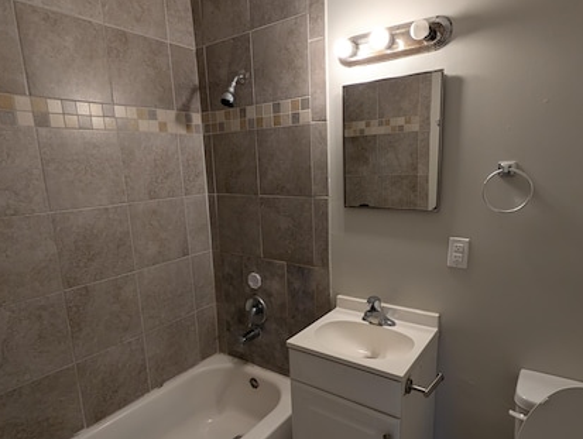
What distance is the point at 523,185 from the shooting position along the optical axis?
1.33 meters

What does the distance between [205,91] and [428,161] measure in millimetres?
1292

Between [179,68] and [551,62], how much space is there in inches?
65.7

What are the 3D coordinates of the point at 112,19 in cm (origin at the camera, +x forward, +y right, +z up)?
(177, -80, 89)

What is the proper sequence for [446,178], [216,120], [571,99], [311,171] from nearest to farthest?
[571,99] → [446,178] → [311,171] → [216,120]

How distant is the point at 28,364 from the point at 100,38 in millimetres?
1417

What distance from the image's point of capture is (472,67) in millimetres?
1376

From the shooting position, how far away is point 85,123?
5.55ft

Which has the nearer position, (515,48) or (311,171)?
(515,48)

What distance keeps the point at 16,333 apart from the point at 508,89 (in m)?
2.06

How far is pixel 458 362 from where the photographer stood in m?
1.53

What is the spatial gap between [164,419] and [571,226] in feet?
6.85

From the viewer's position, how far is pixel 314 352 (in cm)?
142

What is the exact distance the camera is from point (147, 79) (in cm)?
192

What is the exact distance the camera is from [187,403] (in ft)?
7.01

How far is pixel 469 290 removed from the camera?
147 cm

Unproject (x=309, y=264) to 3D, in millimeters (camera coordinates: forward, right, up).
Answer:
(1894, 94, -231)

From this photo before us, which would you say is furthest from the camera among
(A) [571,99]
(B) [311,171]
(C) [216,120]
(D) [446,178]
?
(C) [216,120]

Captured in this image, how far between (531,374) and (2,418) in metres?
2.04

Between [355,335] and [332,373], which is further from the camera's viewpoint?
[355,335]

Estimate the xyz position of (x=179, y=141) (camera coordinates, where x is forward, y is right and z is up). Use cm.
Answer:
(208, -59, 41)

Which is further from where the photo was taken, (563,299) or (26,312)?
(26,312)

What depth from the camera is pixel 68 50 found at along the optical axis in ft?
5.36
